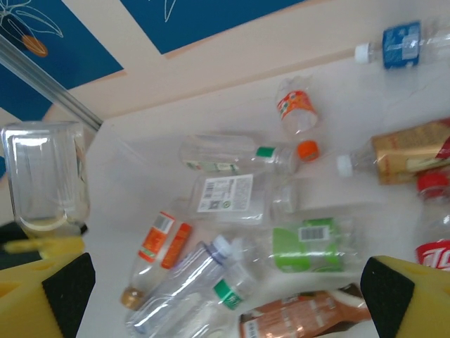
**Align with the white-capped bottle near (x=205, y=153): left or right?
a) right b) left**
b) left

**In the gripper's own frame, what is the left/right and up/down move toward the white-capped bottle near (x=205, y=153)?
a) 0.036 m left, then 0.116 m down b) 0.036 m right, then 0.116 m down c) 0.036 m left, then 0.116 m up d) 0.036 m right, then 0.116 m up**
a) 0.036 m left, then 0.116 m down

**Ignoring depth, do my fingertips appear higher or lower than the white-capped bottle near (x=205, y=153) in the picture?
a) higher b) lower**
b) lower

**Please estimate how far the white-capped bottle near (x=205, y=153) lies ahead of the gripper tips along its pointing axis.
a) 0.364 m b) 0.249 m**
a) 0.364 m

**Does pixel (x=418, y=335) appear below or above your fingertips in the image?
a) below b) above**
a) below

